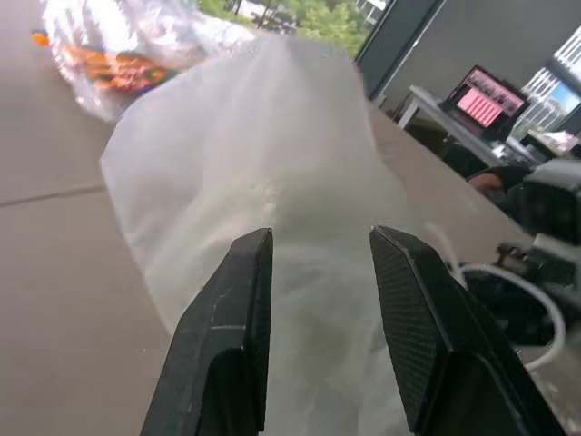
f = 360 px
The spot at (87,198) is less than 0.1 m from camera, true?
no

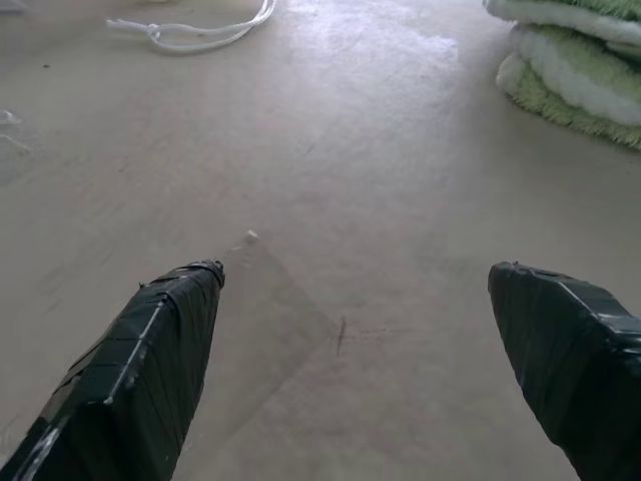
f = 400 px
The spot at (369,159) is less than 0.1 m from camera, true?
no

